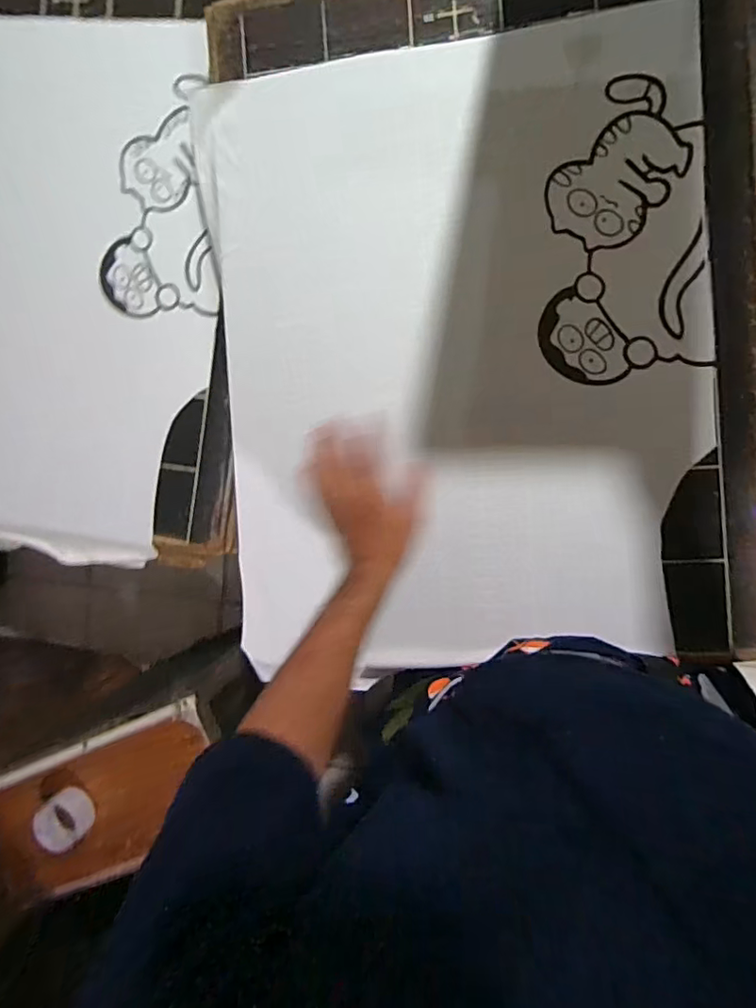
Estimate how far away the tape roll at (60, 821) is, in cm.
92.6
